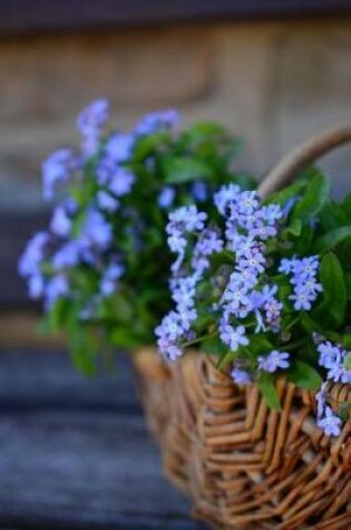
**Question:** quick q: the green leaf at [331, 294] under 0.3 meters from the cam?
**Answer:** No.

**Question:** In three-dimensional space, how far apart are the green leaf at [331, 294] and the blue flower cluster at [84, 218]?
**Answer:** 0.134 meters.

**Question:** What is the range offset of the point at [21, 298] behind the point at [324, 348]?
**Answer:** 0.262 meters.

**Question:** What's the 3D distance the point at [324, 348] to the point at [181, 100]?
**Answer:** 0.244 meters.

**Question:** What is the depth value of the blue flower cluster at [84, 218]?
**Answer:** 0.513 meters.

